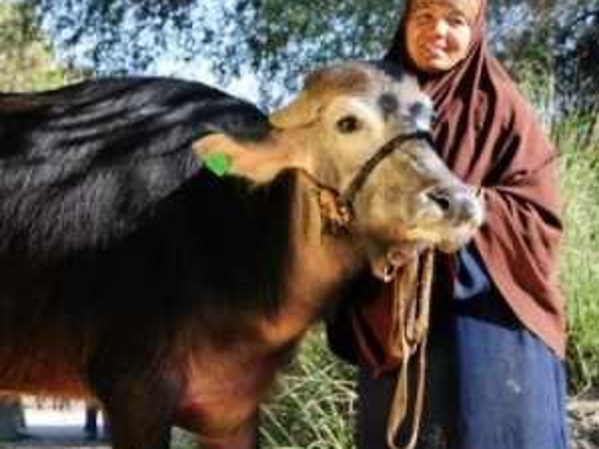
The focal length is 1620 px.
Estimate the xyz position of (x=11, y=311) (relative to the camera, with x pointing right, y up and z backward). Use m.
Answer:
(-0.76, -0.23, -4.27)

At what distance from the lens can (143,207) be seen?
4.17m

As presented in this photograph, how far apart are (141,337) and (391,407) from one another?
2.30 ft

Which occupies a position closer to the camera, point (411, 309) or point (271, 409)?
point (411, 309)

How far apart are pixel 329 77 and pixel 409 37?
0.22 meters

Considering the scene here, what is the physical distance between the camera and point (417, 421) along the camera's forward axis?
3.63 m

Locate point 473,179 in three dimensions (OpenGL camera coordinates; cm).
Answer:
(39, 10, -366)

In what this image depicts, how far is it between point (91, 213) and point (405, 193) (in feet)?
3.51

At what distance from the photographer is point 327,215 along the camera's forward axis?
3.83m

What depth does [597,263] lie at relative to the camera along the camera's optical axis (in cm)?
636

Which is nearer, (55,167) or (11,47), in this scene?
(55,167)

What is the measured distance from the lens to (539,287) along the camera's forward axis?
142 inches

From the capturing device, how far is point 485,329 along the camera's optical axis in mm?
3594

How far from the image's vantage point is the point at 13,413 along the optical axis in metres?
18.1

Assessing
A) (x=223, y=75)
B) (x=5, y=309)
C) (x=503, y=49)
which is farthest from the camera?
(x=223, y=75)

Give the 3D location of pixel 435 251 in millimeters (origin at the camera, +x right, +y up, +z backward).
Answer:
(300, -60, -3577)

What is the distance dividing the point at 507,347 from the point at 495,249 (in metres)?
0.22

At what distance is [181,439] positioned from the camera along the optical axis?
26.8ft

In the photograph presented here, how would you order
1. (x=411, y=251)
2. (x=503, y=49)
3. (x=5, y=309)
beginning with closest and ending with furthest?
(x=411, y=251)
(x=5, y=309)
(x=503, y=49)

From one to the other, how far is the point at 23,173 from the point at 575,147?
383cm

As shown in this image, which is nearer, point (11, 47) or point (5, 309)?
point (5, 309)

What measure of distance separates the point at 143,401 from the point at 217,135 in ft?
2.23

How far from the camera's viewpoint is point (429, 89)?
12.4 ft
